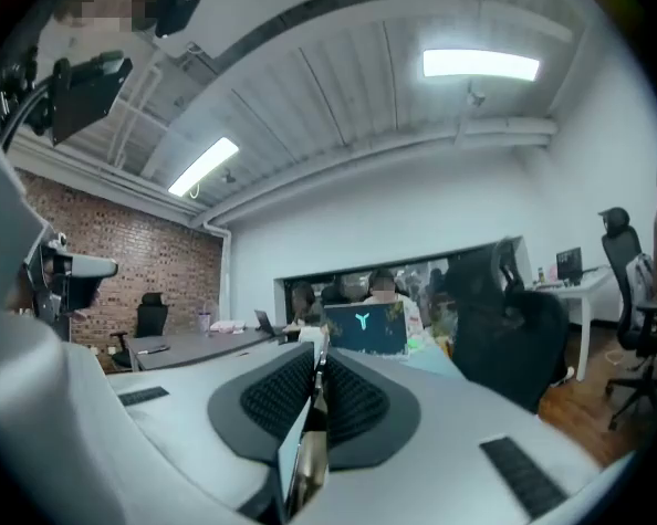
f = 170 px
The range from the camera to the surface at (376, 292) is one thousand one hundred seventy-seven millimetres.
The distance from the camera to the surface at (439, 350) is six hundred twenty-five millimetres.
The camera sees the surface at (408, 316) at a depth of nine hundred twenty millimetres.
